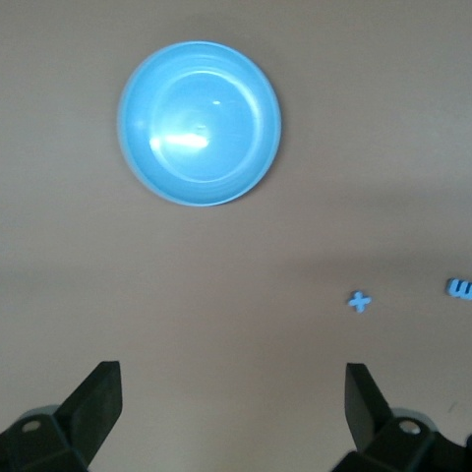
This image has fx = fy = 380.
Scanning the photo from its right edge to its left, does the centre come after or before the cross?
after
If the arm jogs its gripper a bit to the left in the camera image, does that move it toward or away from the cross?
away from
